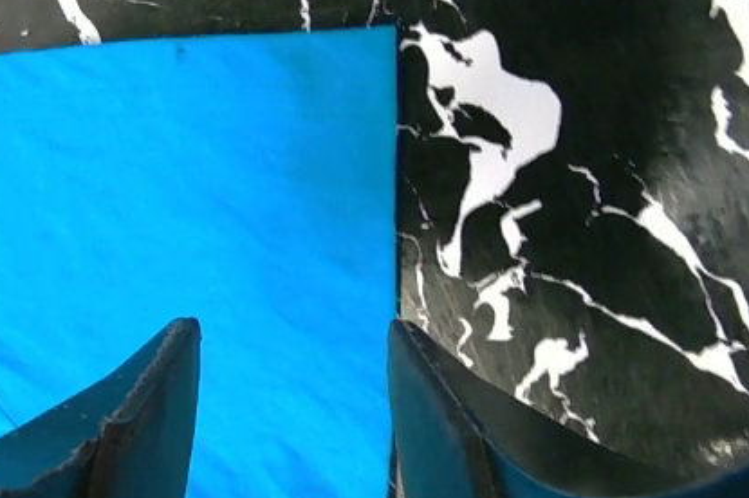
In the gripper's forward direction, the gap from the tips to the cloth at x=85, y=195 measures 61 millimeters.
The lateral move that lines the hand up with the cloth is 60 millimeters to the left.
